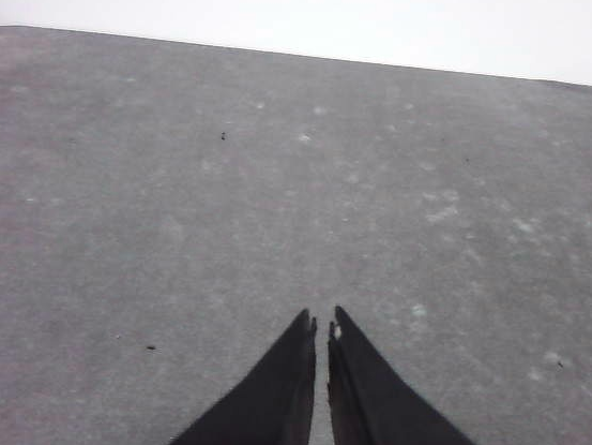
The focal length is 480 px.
Looking through the camera, the spot at (10, 332) is about 255 mm away.
The picture puts the spot at (127, 242) at a depth of 320 mm.
Of the spot at (202, 91) and the spot at (283, 13), the one in front from the camera's view is the spot at (202, 91).
The z-distance from the camera to the spot at (421, 371) is 256 mm.
The distance from the spot at (202, 91) to the spot at (127, 242) is 275 mm.
